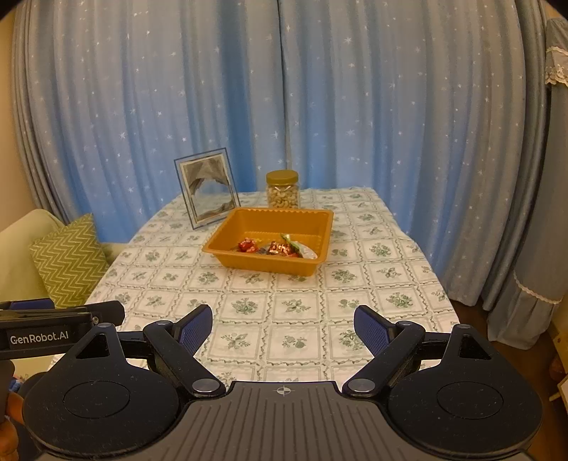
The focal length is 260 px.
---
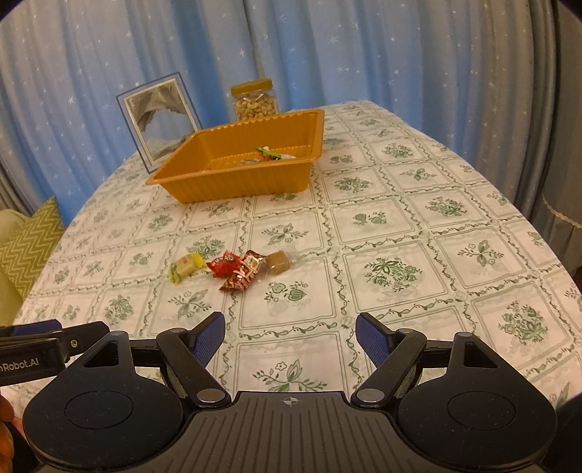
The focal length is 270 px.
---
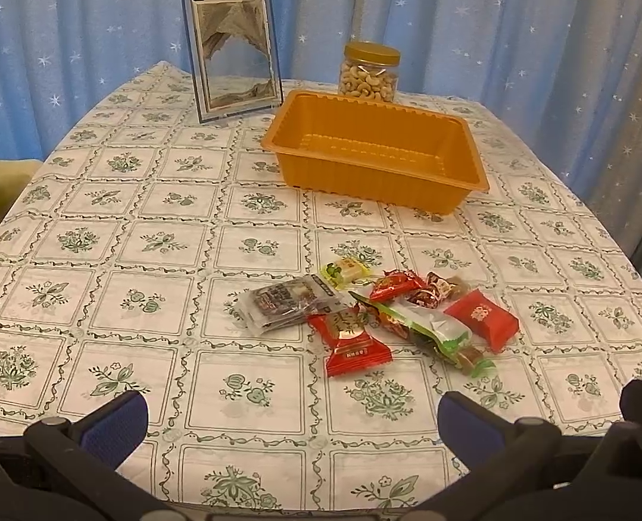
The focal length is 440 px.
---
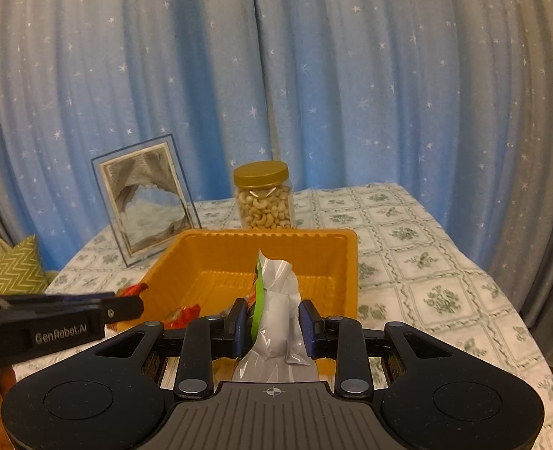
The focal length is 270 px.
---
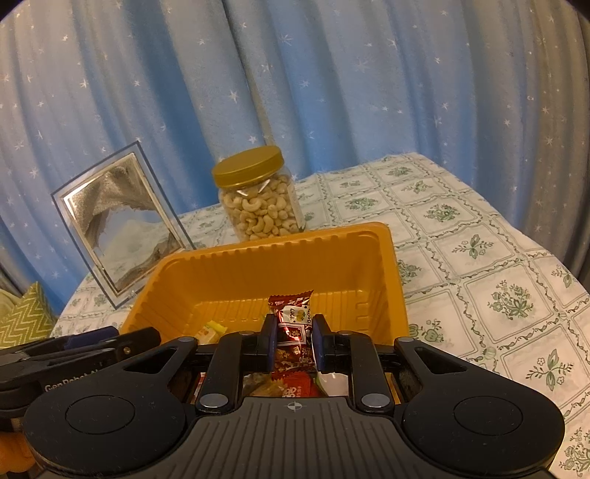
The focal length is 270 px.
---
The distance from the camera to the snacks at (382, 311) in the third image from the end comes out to 373 mm.
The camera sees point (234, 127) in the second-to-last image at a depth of 667 mm.
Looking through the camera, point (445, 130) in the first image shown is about 829 mm away.
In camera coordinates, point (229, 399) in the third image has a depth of 312 mm.
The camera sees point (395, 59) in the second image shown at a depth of 720 mm.
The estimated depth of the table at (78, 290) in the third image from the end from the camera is 378 mm.
